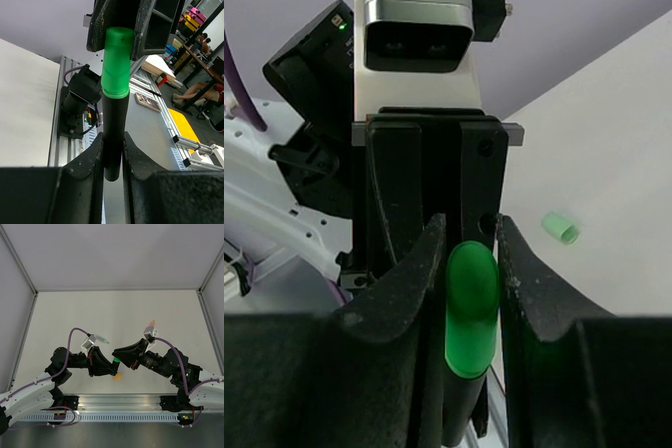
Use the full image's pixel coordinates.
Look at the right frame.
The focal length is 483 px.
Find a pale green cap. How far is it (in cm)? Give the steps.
Position in the image: (559, 227)
Endpoints: (543, 217), (577, 238)
Span in pixels = √((577 − 543)² + (238 − 217)²) = 40 px
Real span ≈ 4.7 cm
Depth = focal length × real span / span in pixels = 483 × 4.7 / 40 = 56.8 cm
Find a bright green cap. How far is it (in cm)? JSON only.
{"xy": [471, 308], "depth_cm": 12.0}
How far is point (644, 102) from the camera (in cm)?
66.8
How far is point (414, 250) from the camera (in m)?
0.115
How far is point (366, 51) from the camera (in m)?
0.192
